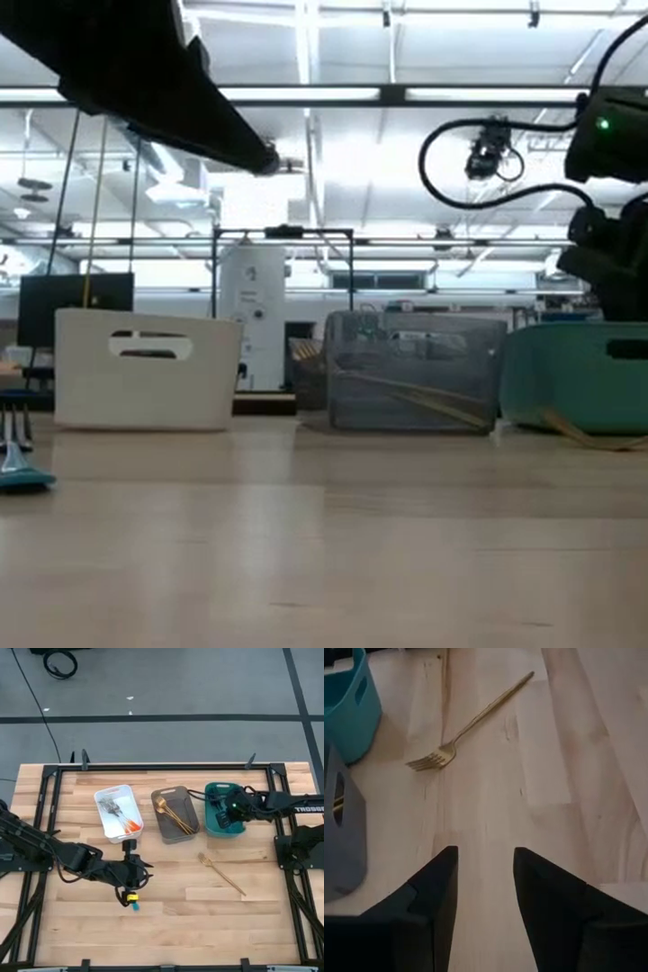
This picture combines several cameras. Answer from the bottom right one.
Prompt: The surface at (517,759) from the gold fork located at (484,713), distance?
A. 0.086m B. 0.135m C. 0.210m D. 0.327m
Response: A.

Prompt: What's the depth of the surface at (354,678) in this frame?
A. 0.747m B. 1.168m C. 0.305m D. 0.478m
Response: C.

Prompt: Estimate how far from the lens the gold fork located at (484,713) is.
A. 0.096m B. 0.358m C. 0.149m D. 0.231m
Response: B.

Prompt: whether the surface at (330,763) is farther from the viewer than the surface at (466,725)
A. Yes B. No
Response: B.

